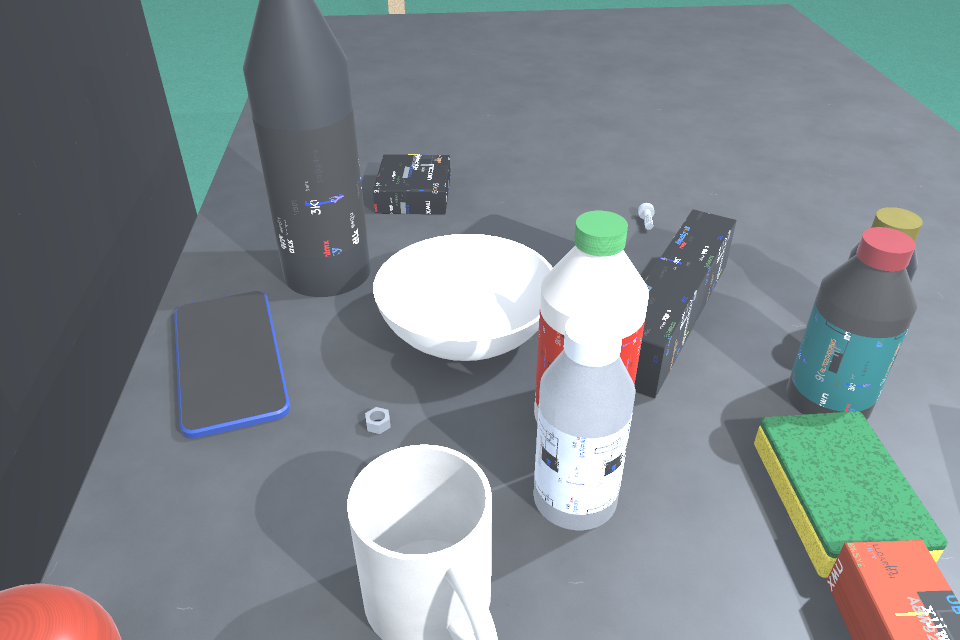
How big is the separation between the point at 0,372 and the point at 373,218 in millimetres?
427

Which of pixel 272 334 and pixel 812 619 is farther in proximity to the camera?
pixel 272 334

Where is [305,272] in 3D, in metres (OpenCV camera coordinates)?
(-0.145, -0.039, 0.637)

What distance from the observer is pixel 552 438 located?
16.78 inches

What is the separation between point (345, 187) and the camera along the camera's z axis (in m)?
0.603

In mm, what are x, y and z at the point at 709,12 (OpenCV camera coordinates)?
(381, -511, 1276)

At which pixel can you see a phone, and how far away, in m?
[228, 365], 0.570 m

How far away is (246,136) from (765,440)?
26.76 inches

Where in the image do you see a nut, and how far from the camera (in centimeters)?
(377,415), 53.5 centimeters

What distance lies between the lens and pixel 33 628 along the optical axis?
13.12 inches

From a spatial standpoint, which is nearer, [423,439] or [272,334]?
[423,439]

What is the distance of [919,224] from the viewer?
533 mm

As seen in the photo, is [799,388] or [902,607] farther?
[799,388]

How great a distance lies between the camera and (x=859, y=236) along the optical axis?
724 mm

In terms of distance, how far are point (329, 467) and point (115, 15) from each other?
37.48 inches

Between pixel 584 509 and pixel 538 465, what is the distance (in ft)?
0.121

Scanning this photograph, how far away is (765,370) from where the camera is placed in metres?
0.576

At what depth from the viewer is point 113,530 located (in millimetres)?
464

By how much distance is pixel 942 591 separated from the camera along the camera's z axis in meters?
0.388
